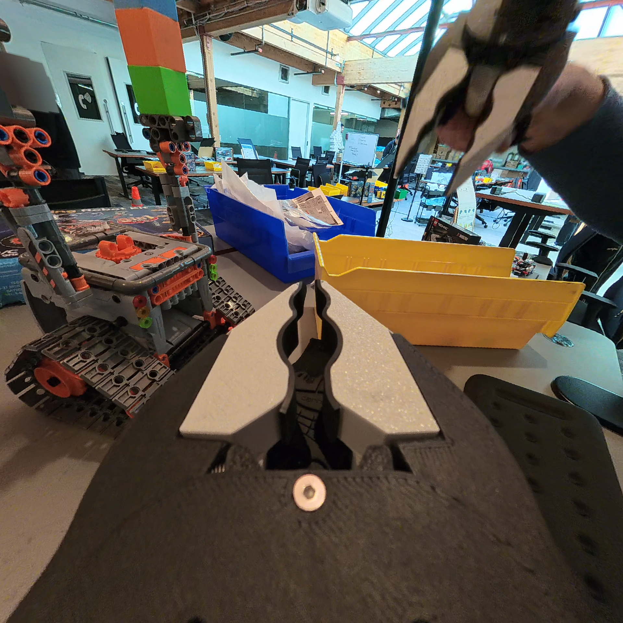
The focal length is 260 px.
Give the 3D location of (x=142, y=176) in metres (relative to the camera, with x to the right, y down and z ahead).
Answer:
(-3.205, -2.564, 4.970)

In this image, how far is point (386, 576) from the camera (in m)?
0.040

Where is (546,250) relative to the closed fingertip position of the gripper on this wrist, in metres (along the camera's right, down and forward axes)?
(2.028, -0.507, 2.106)

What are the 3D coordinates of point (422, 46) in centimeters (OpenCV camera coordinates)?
(45.8, -109.4, 107.8)

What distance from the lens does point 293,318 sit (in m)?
0.104

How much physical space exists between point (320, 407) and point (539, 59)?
31.2 centimetres

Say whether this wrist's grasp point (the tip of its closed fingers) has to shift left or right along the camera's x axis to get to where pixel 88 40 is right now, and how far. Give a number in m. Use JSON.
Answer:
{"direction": "left", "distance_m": 4.147}

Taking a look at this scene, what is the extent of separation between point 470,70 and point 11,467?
460 mm

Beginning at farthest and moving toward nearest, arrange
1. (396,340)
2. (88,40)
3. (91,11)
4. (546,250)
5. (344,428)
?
(88,40) > (91,11) > (546,250) > (396,340) > (344,428)

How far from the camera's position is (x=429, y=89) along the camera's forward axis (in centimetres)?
22.1

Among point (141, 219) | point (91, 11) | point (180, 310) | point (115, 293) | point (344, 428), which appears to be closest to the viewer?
point (344, 428)

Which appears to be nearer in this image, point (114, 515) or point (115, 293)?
point (114, 515)

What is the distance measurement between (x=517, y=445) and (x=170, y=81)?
357 millimetres

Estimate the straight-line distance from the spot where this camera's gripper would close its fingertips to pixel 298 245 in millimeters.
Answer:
331

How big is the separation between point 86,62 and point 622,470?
321.15 inches

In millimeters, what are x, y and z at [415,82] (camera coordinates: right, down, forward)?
(457, -1004, 1144)

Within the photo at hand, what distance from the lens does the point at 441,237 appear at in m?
1.651

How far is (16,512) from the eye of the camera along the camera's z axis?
15.3 cm

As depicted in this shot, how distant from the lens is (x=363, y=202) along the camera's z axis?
10.252 feet

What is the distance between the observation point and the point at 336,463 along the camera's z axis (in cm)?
16.6

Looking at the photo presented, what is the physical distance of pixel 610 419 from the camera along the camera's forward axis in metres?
0.248

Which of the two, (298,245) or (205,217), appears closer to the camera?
(298,245)

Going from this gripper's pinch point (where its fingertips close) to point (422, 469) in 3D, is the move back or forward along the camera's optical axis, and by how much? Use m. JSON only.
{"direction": "back", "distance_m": 0.096}

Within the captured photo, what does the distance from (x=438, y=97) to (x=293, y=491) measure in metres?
0.293

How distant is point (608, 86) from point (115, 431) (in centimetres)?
53.1

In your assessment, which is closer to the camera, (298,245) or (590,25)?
(298,245)

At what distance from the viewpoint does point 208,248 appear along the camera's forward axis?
22.2 centimetres
